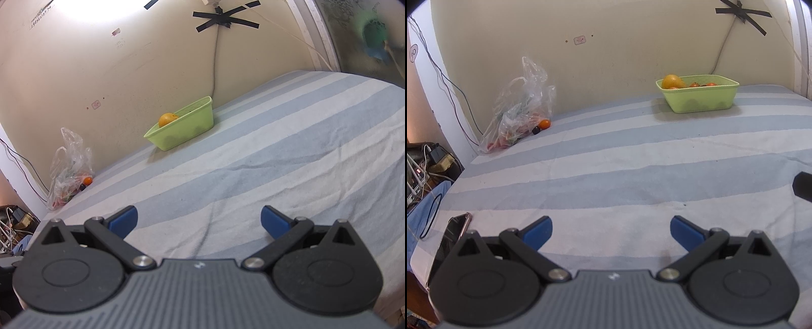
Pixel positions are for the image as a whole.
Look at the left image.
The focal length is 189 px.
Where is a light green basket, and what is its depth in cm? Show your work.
Pixel: (183, 127)
Edges: (150, 142), (212, 110)
Size in the image = sqrt((212 - 150)**2 + (142 - 110)**2) = 70 px
True size ~ 15.1 cm
Distance from the camera = focal length * true size / size in the image = 189 * 15.1 / 70 = 40.8 cm
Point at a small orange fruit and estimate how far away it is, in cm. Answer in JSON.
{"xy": [87, 180], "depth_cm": 58.1}
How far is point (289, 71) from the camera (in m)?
0.53
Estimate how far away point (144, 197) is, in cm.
29.5
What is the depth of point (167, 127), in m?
0.39
